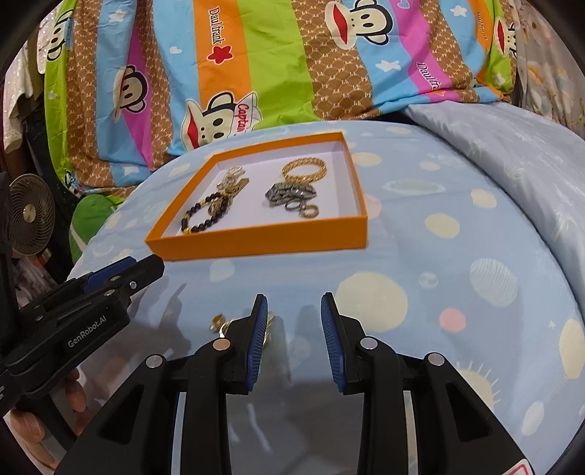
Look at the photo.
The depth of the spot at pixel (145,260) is 13.8 cm.
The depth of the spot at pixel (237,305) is 15.7 cm.
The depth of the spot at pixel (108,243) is 27.4 cm.
